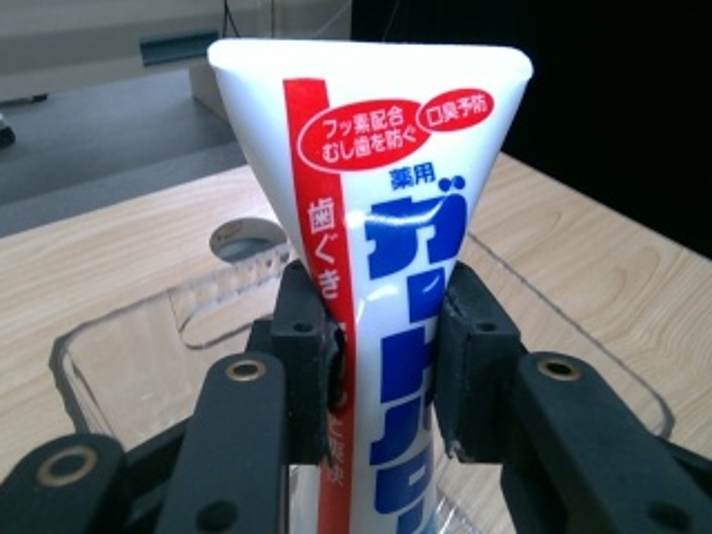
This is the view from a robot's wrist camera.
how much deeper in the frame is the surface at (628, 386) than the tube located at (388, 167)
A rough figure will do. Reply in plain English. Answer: The surface at (628, 386) sits deeper in the scene than the tube located at (388, 167), by 3 centimeters.
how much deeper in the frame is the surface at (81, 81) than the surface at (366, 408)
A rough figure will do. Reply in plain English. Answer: The surface at (81, 81) sits deeper in the scene than the surface at (366, 408), by 100 centimeters.
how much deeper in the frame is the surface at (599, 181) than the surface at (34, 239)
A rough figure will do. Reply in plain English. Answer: The surface at (599, 181) sits deeper in the scene than the surface at (34, 239), by 48 centimeters.
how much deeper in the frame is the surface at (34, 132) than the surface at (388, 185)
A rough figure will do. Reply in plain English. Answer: The surface at (34, 132) sits deeper in the scene than the surface at (388, 185), by 145 centimeters.
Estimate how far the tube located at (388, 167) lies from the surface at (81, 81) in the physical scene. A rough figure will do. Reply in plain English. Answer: The distance of the surface at (81, 81) from the tube located at (388, 167) is about 128 centimeters.
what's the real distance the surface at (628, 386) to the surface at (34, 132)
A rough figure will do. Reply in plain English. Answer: Taking depth into account, the surface at (628, 386) and the surface at (34, 132) are 187 centimeters apart.
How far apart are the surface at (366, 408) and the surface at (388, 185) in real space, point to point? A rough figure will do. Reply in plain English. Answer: The real-world distance between the surface at (366, 408) and the surface at (388, 185) is approximately 4 centimeters.
